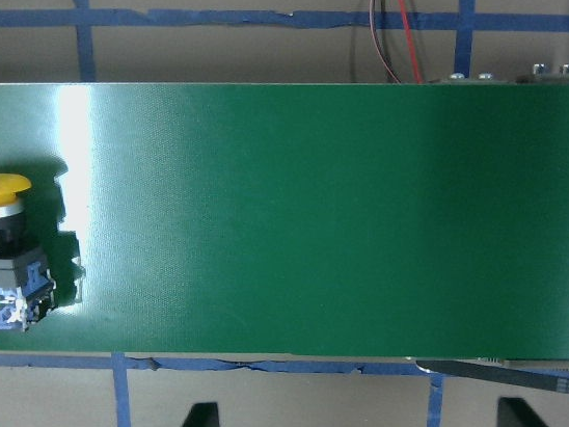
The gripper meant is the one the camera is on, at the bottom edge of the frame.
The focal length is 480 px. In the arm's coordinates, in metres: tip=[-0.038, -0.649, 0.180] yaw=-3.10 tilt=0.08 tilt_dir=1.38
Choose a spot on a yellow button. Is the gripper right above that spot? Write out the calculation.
Yellow button: at (2, 186)
Going straight down, the gripper lands at: (345, 303)
Error right in the image ~ -0.173 m
Error up in the image ~ 0.070 m
Image right, in the arm's axes = (cos(yaw), sin(yaw)) = (cos(-3.10), sin(-3.10)) = (-0.999, -0.042)
Image up, in the arm's axes = (-sin(yaw), cos(yaw)) = (0.042, -0.999)
Move = error right * image right + error up * image up = -0.173 * (-0.999, -0.042) + 0.070 * (0.042, -0.999) = (0.176, -0.063) m
Target = tip + move = (-0.038, -0.649) + (0.176, -0.063) = (0.138, -0.712) m
Distance to move = sqrt(0.176**2 + (-0.063)**2) = 0.187 m
Lined up (within 0.02 m)? 0.187 >= 0.02, so no
